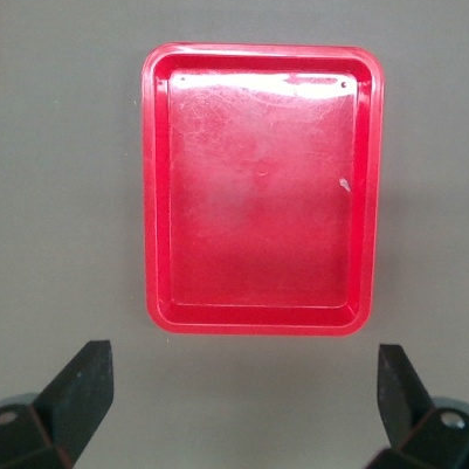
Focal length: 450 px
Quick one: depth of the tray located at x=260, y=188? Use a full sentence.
From where the picture was taken, the tray located at x=260, y=188 is about 542 millimetres away.
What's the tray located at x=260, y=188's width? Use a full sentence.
The physical width of the tray located at x=260, y=188 comes out to 263 millimetres.
